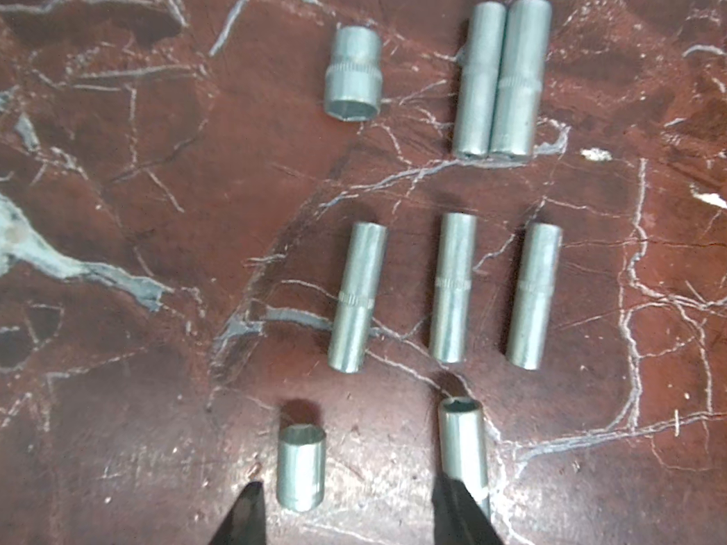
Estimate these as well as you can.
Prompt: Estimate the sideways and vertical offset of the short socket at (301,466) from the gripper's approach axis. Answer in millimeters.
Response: left 16, then down 36

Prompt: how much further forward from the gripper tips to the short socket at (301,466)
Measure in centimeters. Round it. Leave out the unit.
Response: 4

